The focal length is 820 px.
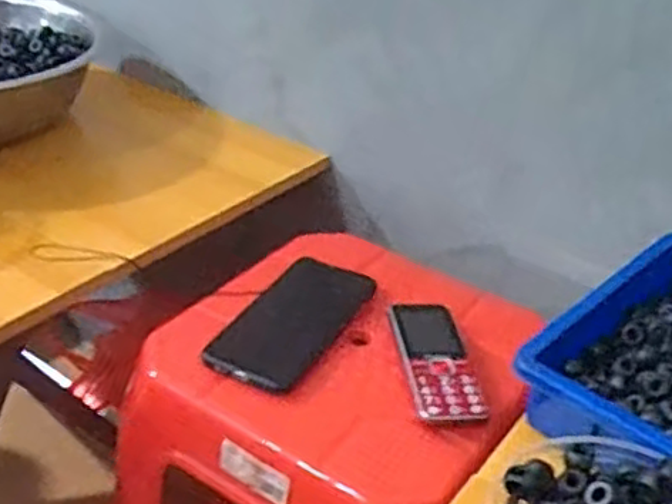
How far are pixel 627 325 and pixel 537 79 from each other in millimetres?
234

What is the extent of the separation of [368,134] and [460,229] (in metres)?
0.138

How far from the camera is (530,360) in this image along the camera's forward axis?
20.67 inches

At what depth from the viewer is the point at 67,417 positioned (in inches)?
51.09

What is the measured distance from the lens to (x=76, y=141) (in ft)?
2.844

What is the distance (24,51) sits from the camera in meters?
0.985

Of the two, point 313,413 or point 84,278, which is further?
point 84,278

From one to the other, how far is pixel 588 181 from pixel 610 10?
0.144m

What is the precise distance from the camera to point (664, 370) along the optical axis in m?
0.530

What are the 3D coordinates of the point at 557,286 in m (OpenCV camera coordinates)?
(0.207, 0.033, 0.760)

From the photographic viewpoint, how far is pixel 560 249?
0.746 m

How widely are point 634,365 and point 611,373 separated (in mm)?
18

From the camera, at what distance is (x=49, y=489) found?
1351 millimetres

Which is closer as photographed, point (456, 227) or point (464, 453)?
point (464, 453)

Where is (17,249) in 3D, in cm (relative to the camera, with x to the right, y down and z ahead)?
(-27.8, -0.2, 72.6)

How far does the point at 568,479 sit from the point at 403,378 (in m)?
0.199

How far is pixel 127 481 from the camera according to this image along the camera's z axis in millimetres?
691

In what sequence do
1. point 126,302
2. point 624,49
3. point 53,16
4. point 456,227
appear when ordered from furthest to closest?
point 126,302
point 53,16
point 456,227
point 624,49

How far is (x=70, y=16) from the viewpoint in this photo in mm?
943

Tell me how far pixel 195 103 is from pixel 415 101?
0.340 m

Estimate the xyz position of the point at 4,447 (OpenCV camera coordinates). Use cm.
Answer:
(-51.7, 30.6, 129.8)

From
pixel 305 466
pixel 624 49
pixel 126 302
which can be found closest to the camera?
pixel 305 466

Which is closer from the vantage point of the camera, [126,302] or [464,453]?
[464,453]
